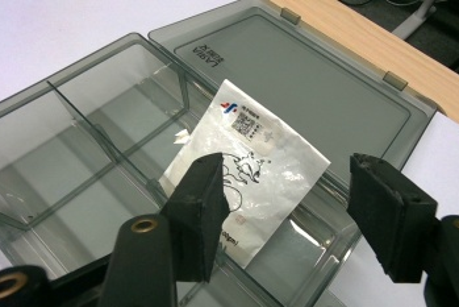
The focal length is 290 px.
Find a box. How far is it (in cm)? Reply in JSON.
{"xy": [82, 149], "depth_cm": 19.2}
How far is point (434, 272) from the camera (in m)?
0.070
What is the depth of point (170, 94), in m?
0.221
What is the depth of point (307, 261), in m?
0.176
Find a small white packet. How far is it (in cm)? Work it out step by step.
Position in the image: (275, 166)
Edge pixels: (192, 134), (287, 215)
Apparent span = √((287 − 192)² + (215 − 134)²) = 125 px
Actual span ≈ 7.5 cm
Depth = focal length × actual span ÷ apparent span = 290 × 7.5 ÷ 125 = 17.4 cm
